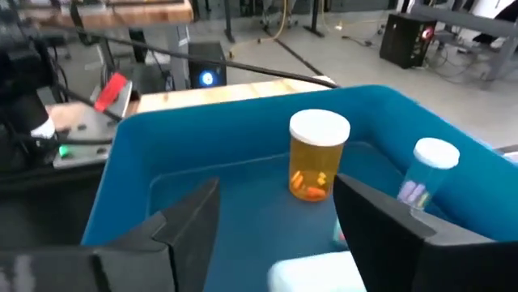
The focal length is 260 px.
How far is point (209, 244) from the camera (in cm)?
8.8
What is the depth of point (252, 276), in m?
0.173
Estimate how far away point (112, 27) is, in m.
1.066
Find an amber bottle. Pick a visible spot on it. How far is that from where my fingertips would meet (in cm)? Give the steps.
Where the fingertips would meet: pixel (282, 188), depth ≈ 10.9 cm
Amber bottle: pixel (317, 165), depth ≈ 20.4 cm
Forward = object depth − fingertip depth = 20.4 − 10.9 = 9.5 cm
Right of the fingertips ≈ 3.6 cm
Down from the fingertips ≈ -0.2 cm
Total distance = √(forward² + right² + down²) = √(9.5² + 3.6² + (-0.2)²) = 10.2 cm
